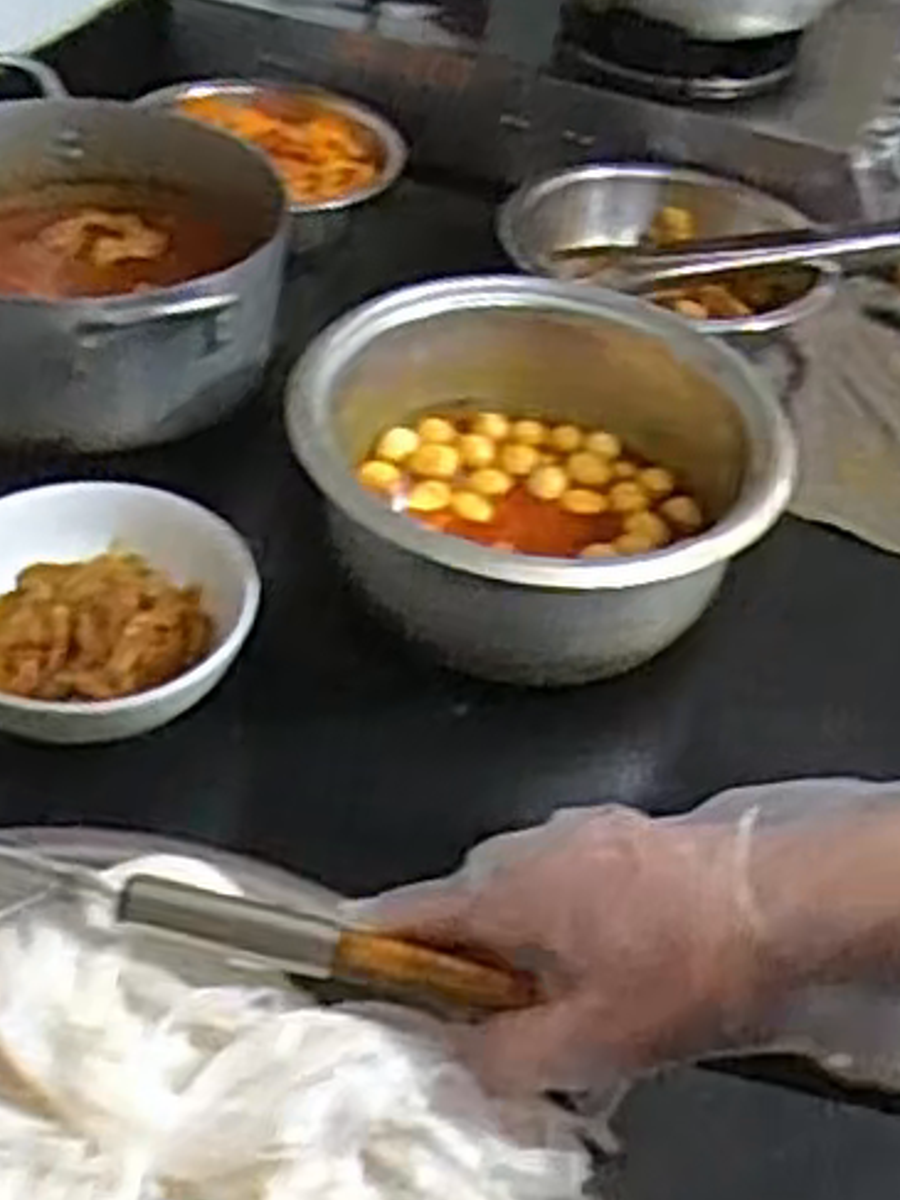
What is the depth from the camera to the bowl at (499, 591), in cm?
87.1
